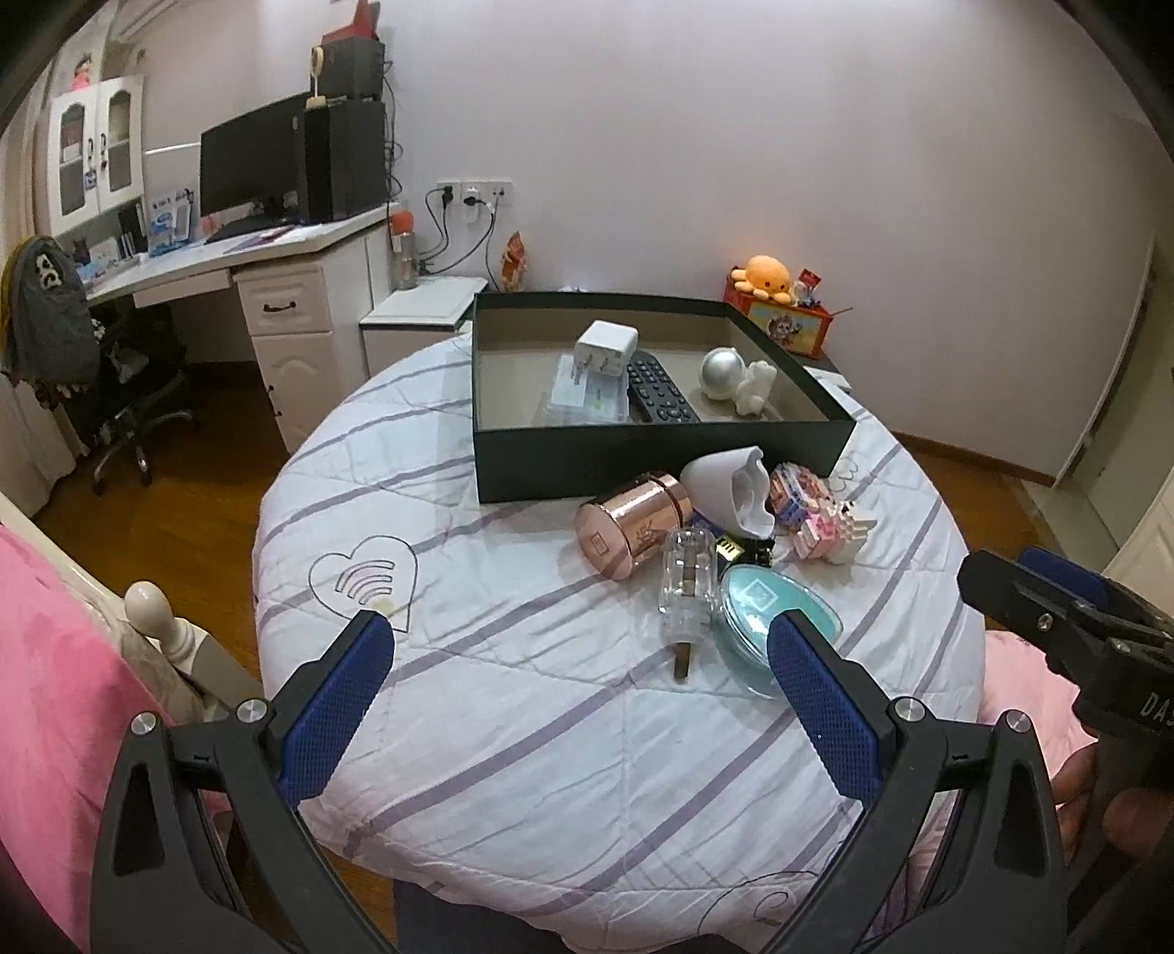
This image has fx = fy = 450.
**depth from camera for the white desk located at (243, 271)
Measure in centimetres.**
85.3 centimetres

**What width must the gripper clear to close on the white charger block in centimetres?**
4.5 centimetres

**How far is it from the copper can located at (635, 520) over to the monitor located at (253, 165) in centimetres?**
172.0 centimetres

